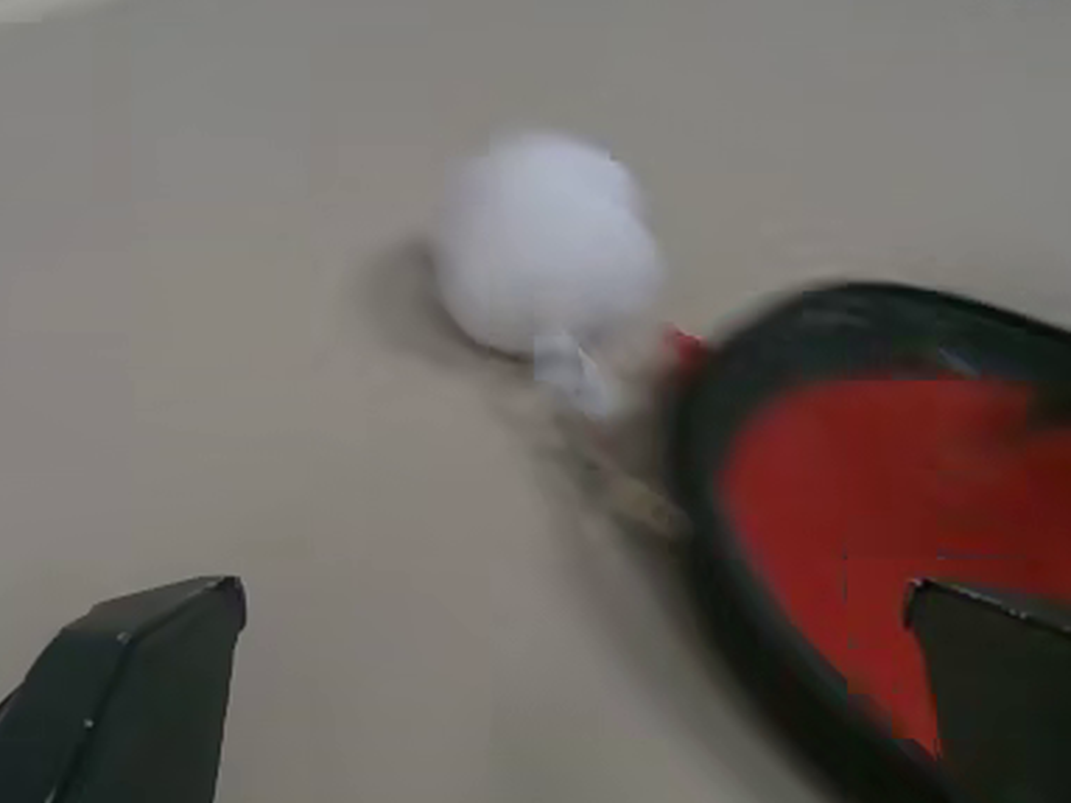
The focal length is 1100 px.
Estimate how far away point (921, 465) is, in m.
0.251
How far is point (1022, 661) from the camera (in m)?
0.084
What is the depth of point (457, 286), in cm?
27.6
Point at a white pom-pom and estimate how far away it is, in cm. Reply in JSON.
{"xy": [541, 242], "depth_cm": 26.5}
